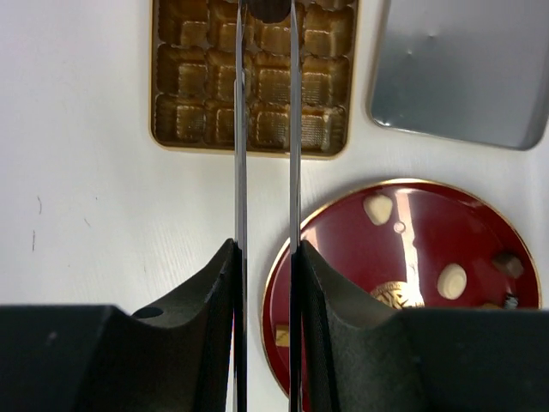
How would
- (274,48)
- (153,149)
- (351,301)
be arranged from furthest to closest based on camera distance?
(153,149) > (274,48) > (351,301)

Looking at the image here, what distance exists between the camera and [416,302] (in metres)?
0.375

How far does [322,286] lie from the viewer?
0.093 m

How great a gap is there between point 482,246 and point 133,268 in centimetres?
38.8

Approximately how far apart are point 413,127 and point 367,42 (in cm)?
10.0

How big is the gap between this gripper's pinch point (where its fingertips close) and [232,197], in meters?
0.222

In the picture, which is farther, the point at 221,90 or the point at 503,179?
the point at 503,179

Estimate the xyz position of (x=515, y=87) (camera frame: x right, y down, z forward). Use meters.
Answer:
(0.253, -0.127, 0.350)

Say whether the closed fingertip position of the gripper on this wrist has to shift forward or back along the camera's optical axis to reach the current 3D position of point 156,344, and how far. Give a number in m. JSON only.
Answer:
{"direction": "back", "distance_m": 0.104}

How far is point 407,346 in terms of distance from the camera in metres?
0.035

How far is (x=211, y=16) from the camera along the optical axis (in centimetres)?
31.3

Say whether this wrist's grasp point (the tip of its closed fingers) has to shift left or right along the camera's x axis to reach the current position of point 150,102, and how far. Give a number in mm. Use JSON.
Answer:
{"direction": "left", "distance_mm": 106}

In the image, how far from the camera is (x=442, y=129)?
1.165 feet

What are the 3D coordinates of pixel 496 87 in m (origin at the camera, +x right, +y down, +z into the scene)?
(0.232, -0.127, 0.350)

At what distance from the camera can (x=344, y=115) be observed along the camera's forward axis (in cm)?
30.4

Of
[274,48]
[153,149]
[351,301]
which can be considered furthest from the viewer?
[153,149]

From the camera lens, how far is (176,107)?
338 millimetres

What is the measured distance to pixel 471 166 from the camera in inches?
14.23

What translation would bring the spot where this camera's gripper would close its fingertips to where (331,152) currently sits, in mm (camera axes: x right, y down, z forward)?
(57, -71, 171)

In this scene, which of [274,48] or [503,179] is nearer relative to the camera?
[274,48]

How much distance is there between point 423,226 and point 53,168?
1.328ft

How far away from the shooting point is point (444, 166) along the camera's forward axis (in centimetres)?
36.1

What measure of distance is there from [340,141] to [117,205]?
246mm

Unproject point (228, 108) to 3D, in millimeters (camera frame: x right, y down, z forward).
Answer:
(-47, -101, 341)

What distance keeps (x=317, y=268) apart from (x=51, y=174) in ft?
1.187

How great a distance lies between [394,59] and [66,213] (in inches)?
15.19
